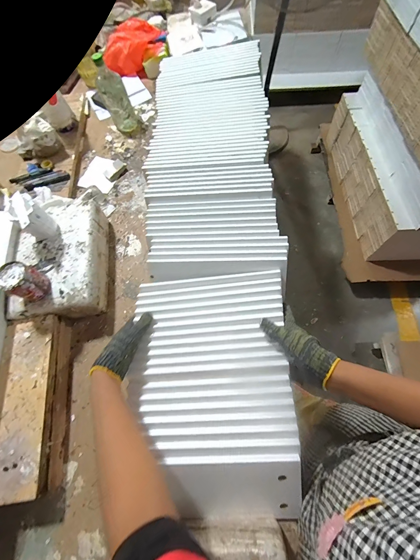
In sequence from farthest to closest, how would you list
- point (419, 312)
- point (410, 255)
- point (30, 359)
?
point (419, 312), point (410, 255), point (30, 359)

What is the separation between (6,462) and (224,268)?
546 millimetres

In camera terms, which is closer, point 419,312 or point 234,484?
point 234,484

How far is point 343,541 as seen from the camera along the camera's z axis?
0.695ft

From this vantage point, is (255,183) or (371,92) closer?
(255,183)

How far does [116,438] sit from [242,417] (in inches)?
8.38

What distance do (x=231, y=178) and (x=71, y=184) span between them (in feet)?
1.713

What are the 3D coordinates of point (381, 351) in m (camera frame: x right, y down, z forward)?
(0.805, 0.335, 1.191)

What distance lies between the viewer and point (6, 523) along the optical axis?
485 mm

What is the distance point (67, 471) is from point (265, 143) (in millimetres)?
834

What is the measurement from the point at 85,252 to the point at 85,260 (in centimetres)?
2.6

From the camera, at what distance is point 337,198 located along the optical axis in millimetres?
1554

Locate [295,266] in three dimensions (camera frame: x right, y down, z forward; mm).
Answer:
(494, -77, 1465)

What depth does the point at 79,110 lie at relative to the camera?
937 millimetres

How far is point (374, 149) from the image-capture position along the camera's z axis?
1236 mm

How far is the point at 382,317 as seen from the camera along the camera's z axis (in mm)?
1304

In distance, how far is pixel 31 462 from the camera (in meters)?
0.458

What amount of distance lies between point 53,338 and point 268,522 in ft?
1.767

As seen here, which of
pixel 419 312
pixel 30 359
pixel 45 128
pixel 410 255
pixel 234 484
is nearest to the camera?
pixel 234 484

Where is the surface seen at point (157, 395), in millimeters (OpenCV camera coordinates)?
(-97, 214, 470)

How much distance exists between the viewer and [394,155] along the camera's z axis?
3.801 ft

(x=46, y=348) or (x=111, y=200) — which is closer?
(x=46, y=348)

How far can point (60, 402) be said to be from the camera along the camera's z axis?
0.538 metres
